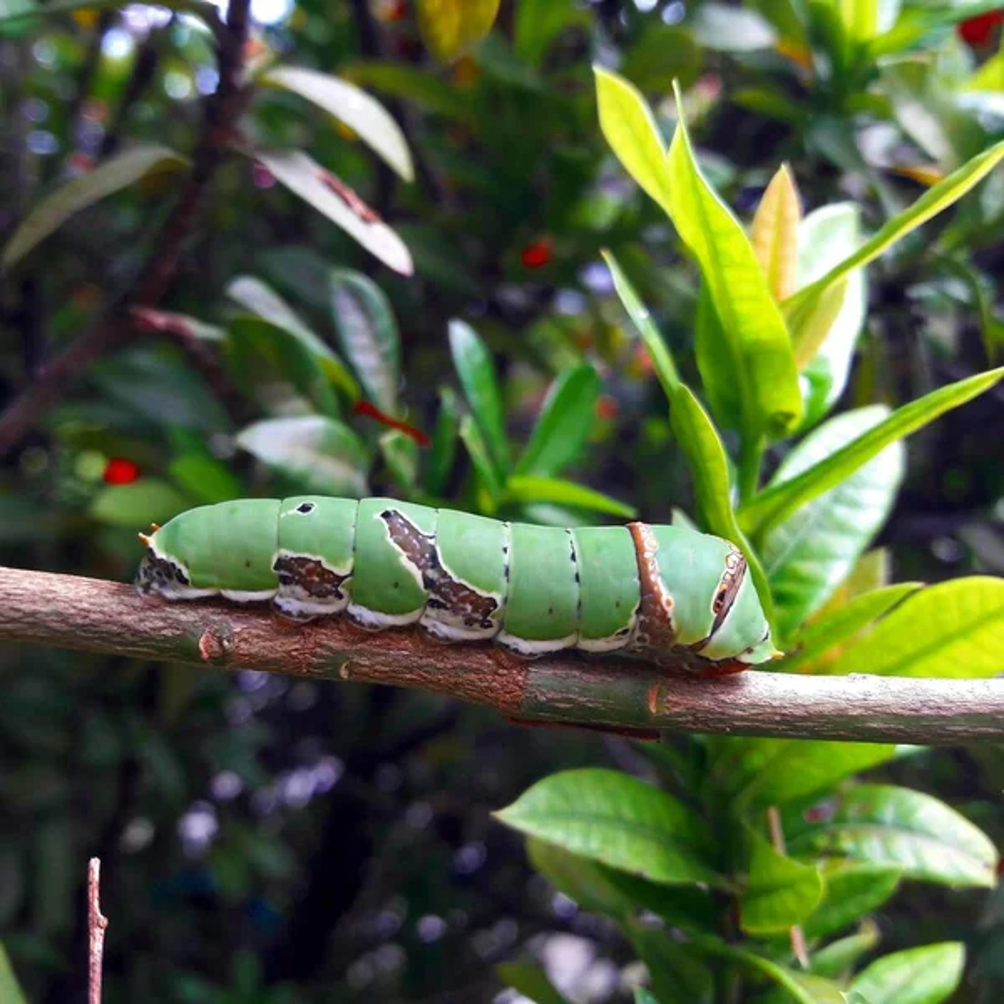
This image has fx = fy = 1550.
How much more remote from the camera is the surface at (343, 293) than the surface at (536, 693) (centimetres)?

3.9 centimeters

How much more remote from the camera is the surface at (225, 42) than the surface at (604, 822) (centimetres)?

2.0 centimeters

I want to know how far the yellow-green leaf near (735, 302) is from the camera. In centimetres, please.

12.7 centimeters

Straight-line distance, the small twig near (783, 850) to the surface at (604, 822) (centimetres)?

1.7 centimeters

